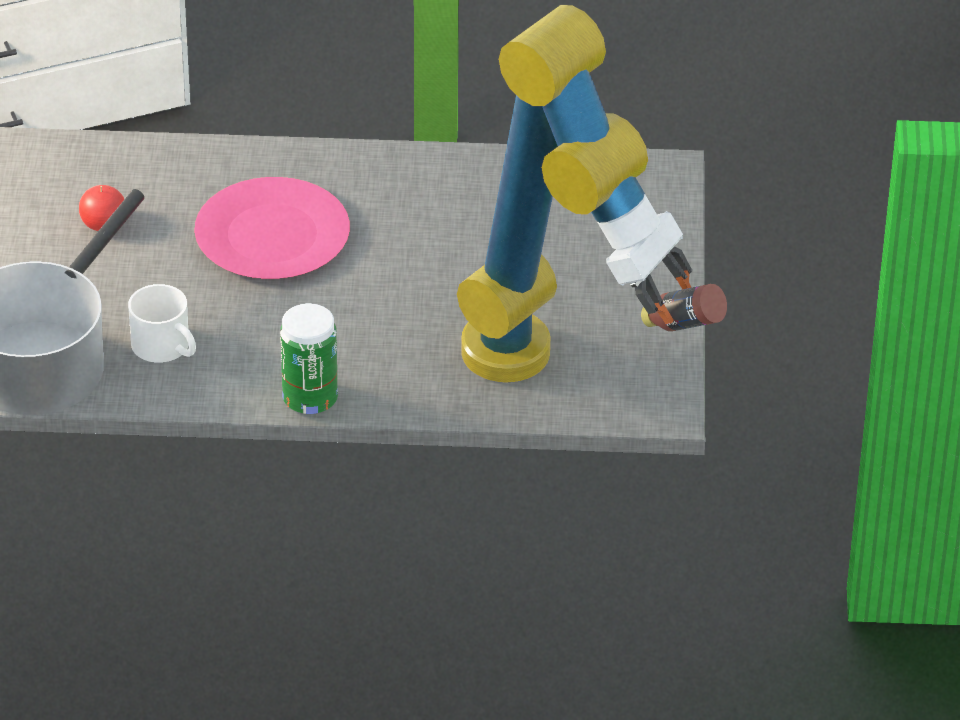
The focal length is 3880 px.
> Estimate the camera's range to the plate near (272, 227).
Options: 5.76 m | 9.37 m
5.76 m
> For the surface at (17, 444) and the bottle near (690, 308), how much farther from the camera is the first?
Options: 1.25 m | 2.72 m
1.25 m
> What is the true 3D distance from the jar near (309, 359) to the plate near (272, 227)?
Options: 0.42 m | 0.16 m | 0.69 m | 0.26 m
0.42 m
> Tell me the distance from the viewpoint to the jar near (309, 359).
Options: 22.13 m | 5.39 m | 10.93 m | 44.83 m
5.39 m
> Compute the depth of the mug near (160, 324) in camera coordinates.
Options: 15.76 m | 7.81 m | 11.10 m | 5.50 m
5.50 m
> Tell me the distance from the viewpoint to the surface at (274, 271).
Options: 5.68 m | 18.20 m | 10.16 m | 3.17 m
5.68 m
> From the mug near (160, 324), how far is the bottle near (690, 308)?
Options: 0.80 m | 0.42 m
0.80 m
